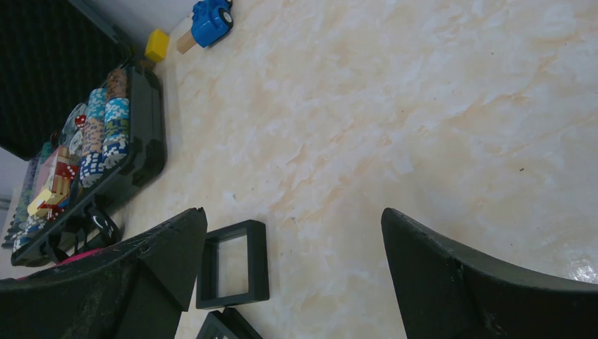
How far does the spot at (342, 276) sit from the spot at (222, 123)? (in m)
0.242 meters
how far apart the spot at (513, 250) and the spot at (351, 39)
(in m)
0.233 meters
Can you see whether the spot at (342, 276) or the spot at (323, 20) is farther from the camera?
the spot at (323, 20)
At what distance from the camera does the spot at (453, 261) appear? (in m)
0.083 meters
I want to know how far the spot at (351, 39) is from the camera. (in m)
0.307 meters
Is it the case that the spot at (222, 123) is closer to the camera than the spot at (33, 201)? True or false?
true
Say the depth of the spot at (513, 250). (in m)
0.179 meters
